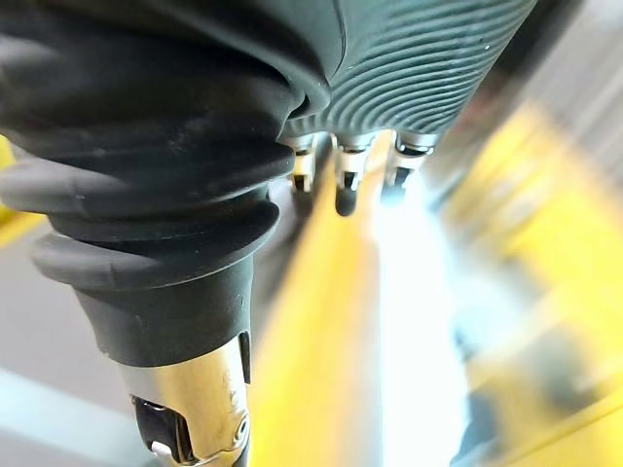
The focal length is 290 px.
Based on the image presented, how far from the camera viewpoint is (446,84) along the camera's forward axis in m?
0.093

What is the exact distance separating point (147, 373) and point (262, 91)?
7.5 centimetres

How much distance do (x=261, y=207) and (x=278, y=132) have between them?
0.72 inches

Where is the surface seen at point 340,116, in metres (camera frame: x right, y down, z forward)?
(0.012, -0.041, 0.093)

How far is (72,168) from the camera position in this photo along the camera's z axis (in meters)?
0.051

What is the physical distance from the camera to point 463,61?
3.45 inches

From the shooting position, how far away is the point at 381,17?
64mm

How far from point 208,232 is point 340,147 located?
4.42 inches

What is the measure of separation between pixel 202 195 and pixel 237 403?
7.0 cm

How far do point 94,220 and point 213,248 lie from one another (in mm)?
22

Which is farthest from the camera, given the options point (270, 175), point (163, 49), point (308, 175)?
point (308, 175)

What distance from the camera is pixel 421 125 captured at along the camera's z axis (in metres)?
0.113

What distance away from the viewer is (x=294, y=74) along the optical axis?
0.203ft

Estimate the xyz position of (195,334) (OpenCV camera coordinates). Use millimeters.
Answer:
(-28, 23, 75)

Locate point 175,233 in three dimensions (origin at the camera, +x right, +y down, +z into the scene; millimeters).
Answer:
(-27, -3, 61)

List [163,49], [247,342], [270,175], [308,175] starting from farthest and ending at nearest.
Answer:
[308,175]
[247,342]
[270,175]
[163,49]

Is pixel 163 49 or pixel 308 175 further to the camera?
pixel 308 175

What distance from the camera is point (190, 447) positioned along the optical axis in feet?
0.302

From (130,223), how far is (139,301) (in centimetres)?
2.0

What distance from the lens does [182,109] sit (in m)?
0.049

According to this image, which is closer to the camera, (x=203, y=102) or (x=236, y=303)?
(x=203, y=102)

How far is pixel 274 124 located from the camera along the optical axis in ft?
0.210

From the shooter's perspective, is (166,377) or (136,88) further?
(166,377)
